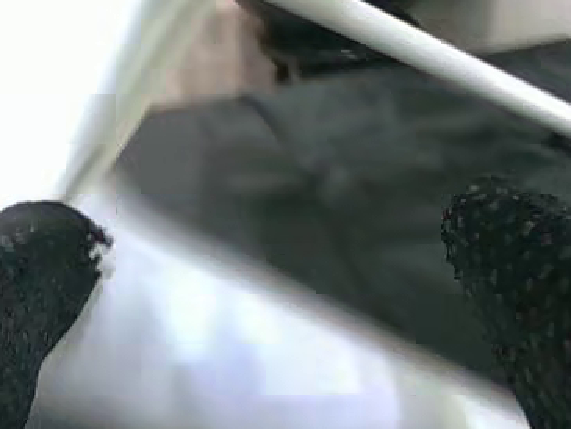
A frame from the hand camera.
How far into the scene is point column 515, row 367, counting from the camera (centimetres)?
It's about 8.8 centimetres away.
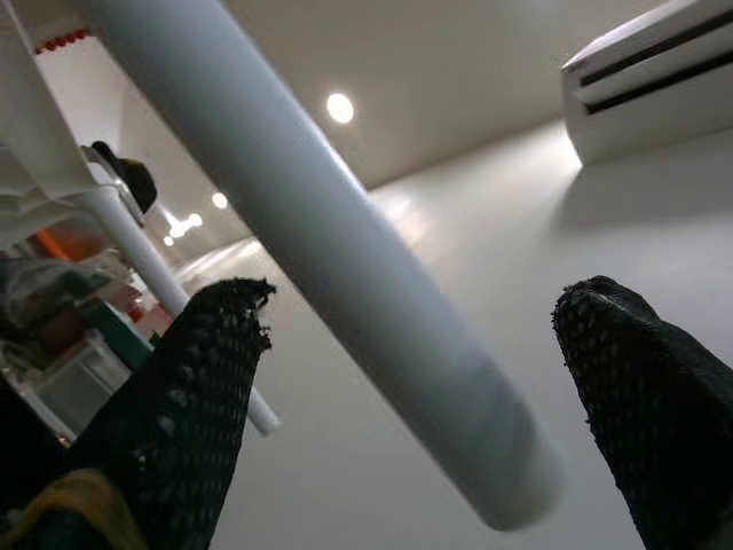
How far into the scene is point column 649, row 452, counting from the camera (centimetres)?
It's about 6.8 centimetres away.
